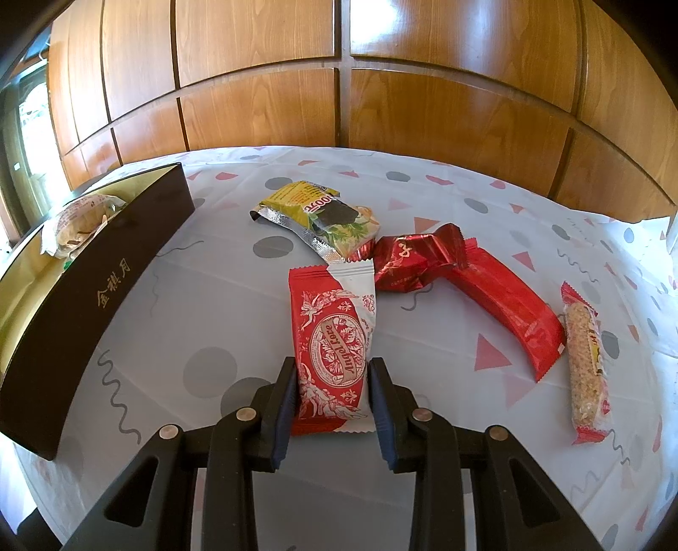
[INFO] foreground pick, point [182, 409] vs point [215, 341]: point [182, 409]
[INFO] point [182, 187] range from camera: 204 mm
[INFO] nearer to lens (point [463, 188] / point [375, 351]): point [375, 351]
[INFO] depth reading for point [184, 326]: 139 mm
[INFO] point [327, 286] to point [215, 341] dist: 70 mm
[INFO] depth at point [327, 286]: 135 mm
